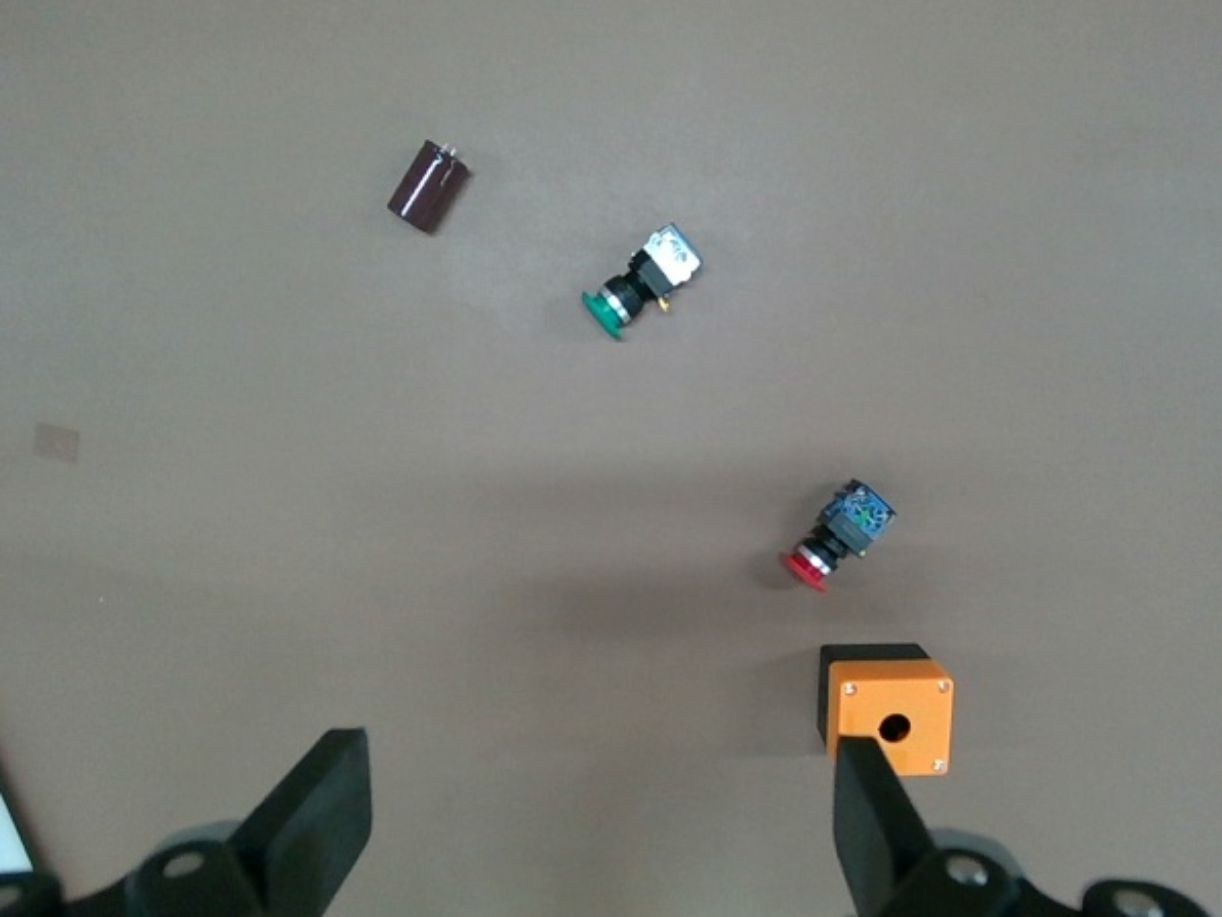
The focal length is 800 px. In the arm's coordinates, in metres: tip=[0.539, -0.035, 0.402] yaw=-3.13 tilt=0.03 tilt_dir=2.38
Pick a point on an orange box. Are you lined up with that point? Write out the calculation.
Orange box: pixel (890, 694)
Spot straight below the gripper: (628, 469)
Offset right in the image ~ 0.174 m
Offset up in the image ~ -0.148 m
Image right, in the arm's axes = (cos(yaw), sin(yaw)) = (cos(-3.13), sin(-3.13)) = (-1.000, -0.012)
Image up, in the arm's axes = (-sin(yaw), cos(yaw)) = (0.012, -1.000)
Move = offset right * image right + offset up * image up = 0.174 * (-1.000, -0.012) + (-0.148) * (0.012, -1.000) = (-0.176, 0.146) m
Target = tip + move = (0.539, -0.035) + (-0.176, 0.146) = (0.363, 0.111) m
Distance to move = sqrt((-0.176)**2 + 0.146**2) = 0.229 m
Lined up (within 0.02 m)? 0.229 >= 0.02, so no
